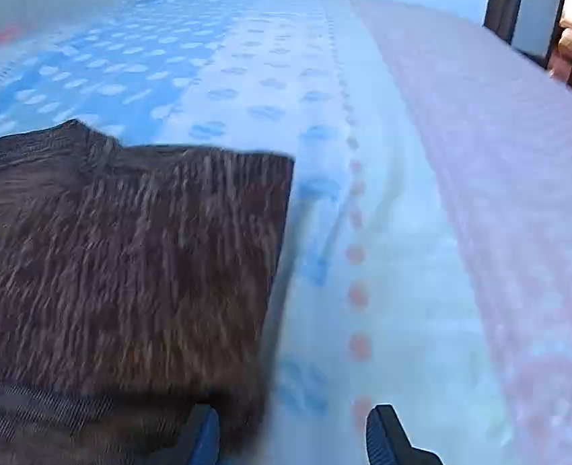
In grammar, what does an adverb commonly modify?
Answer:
An adverb commonly modifies a verb, an adjective or another adverb.
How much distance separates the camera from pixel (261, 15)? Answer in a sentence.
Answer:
That's 71.1 cm.
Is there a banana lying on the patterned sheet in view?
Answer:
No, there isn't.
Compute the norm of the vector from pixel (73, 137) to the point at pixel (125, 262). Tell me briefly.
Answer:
Around 15.4 cm.
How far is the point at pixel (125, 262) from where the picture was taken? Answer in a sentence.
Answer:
The point at pixel (125, 262) sits about 20.2 cm away.
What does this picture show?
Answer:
A dark brown, ribbed-looking piece of fabric lies folded on a blue, white and pink patterned sheet, with two dark gripper tips at the bottom edge.
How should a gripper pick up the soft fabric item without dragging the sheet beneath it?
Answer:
Pinch only a free edge or fold of the fabric and lift it gently straight up.
